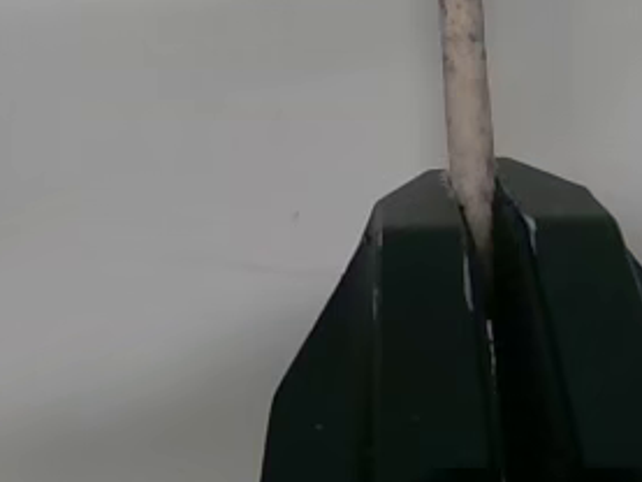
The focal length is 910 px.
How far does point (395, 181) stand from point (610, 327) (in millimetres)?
50

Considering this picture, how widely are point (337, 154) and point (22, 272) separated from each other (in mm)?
41

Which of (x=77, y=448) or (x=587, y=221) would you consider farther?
(x=77, y=448)

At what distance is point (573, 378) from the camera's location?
2.53 inches

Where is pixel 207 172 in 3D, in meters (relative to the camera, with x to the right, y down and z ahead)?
(-0.014, -0.009, 0.115)

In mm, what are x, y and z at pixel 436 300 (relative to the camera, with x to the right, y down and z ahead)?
(9, 4, 70)

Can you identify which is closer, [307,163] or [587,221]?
[587,221]

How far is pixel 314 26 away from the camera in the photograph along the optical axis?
11.8 centimetres

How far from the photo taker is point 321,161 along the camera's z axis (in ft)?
0.38

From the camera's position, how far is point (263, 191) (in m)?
0.12

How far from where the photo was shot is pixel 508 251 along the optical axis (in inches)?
3.15

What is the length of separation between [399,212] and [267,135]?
3.9 centimetres

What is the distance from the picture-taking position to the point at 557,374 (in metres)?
0.07

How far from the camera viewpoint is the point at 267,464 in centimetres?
6.6

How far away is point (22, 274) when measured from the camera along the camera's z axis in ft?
0.38

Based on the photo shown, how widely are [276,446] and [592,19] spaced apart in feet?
0.25

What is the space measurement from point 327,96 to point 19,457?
56 millimetres

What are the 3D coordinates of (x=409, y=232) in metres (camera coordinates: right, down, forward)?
(0.007, -0.001, 0.076)

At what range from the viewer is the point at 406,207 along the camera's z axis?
82 mm
